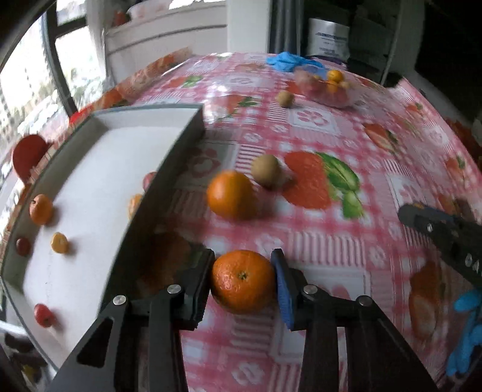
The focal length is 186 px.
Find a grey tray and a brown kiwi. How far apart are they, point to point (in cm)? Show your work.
Grey tray: at (168, 169), depth ≈ 14.8 cm
Brown kiwi: at (267, 170), depth ≈ 14.9 cm
Offset across the image ≈ 8.3 cm
Depth offset = 14.9 - 14.8 = 0.1 cm
Total distance = √(offset across the image² + depth offset²) = √(8.3² + 0.1²) = 8.3 cm
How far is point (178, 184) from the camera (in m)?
0.166
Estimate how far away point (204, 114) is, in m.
0.236
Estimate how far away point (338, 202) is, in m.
0.156
